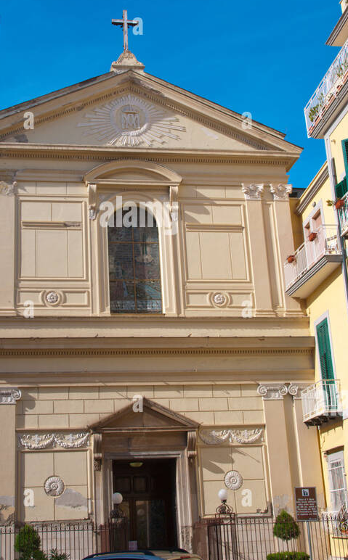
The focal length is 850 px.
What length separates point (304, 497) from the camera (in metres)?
19.2

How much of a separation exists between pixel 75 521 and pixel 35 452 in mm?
2131

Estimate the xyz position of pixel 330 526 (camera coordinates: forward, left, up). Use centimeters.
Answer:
(2307, -419, -661)

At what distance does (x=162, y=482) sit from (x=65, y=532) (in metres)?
3.30

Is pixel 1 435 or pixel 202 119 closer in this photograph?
pixel 1 435

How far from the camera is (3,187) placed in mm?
25179

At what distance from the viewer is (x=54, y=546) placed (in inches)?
870

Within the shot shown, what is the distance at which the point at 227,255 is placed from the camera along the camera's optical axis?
84.9 ft

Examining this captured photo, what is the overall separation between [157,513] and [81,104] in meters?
12.5

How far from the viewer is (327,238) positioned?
22.4 metres

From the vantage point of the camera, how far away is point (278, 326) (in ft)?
82.8

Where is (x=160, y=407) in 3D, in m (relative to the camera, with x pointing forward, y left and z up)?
(23.65, 0.39, -3.54)

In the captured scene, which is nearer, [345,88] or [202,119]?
[345,88]

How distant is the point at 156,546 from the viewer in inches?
950

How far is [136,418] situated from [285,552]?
5.26 metres

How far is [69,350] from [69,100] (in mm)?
7972

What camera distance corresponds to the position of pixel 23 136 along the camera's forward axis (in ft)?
84.3

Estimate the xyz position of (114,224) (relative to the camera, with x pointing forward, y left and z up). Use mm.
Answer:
(25730, 1820, 1698)

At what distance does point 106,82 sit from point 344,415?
1254 cm

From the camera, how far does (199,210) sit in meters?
26.2
